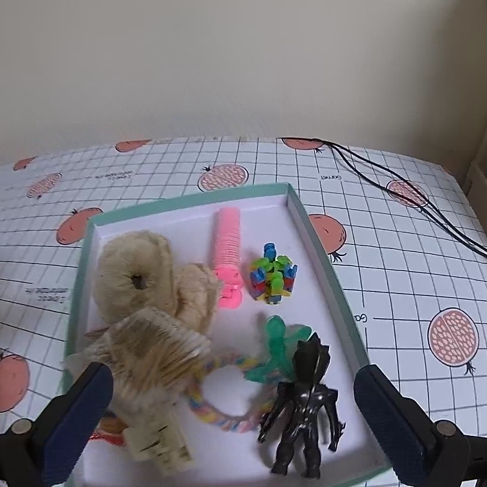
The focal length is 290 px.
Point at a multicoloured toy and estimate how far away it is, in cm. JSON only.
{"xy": [271, 273], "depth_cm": 22.2}
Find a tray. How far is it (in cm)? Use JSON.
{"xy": [229, 479], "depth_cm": 17.1}
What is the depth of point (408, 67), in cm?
31.2
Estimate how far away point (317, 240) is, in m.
0.259
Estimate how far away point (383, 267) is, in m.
0.271
